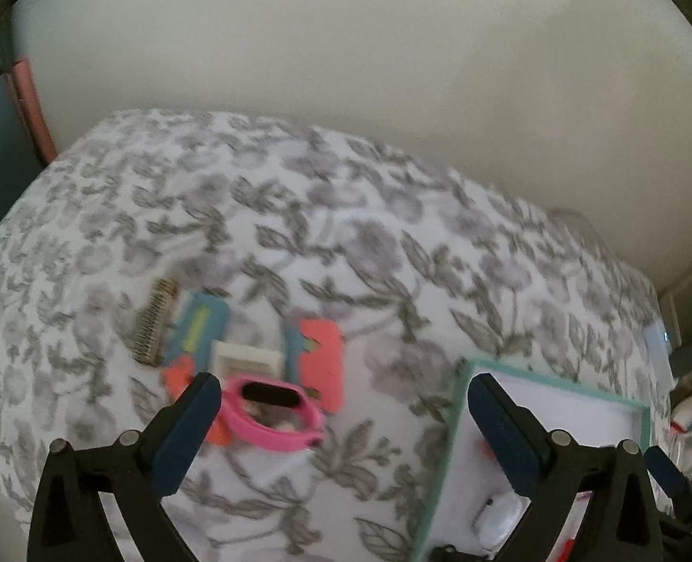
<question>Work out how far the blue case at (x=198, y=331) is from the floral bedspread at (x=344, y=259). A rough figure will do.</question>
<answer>15 cm</answer>
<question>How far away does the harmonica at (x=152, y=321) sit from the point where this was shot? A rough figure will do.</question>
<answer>21 cm</answer>
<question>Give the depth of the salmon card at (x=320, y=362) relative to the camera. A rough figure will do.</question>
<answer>20 cm</answer>
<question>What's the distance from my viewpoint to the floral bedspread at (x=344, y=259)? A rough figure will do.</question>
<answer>28 cm</answer>
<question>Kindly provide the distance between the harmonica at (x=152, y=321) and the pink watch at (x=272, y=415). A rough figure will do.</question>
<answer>13 cm</answer>
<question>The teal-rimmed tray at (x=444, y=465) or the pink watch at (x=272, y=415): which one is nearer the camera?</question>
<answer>the teal-rimmed tray</answer>
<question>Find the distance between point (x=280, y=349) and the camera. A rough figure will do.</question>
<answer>22 cm</answer>
